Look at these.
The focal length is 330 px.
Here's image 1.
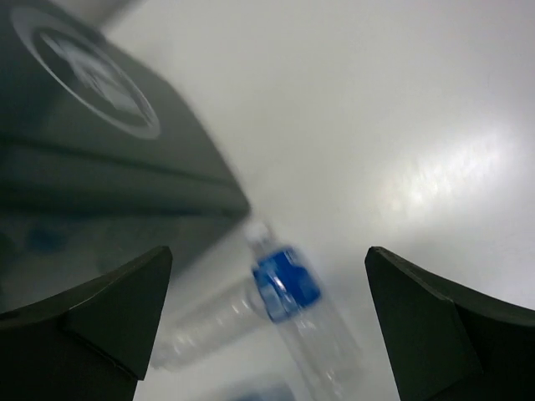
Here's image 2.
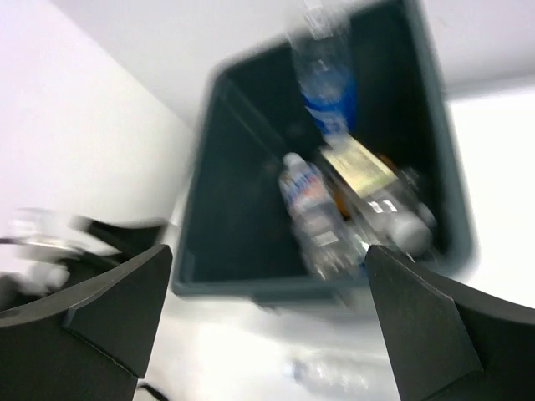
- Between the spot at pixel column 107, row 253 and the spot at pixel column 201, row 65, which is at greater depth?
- The spot at pixel column 201, row 65
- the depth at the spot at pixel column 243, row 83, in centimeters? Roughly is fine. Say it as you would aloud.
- Forty-seven centimetres
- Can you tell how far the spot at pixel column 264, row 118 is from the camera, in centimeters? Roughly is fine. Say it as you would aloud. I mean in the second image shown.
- Fifty-two centimetres
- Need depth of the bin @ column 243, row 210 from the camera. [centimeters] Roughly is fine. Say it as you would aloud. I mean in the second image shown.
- Forty-five centimetres
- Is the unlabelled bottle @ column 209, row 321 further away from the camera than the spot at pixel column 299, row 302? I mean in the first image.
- Yes
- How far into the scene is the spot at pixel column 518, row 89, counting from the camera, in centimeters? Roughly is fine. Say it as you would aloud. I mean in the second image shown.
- Fifty-eight centimetres
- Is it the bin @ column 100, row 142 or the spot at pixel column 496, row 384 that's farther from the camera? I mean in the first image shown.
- The bin @ column 100, row 142
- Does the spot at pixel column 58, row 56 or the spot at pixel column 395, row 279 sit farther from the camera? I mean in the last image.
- The spot at pixel column 58, row 56
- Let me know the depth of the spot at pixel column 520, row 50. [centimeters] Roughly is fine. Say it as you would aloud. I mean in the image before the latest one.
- Thirty-four centimetres
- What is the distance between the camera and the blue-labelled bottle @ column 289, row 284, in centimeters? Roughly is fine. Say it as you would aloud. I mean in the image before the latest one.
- Thirty-six centimetres
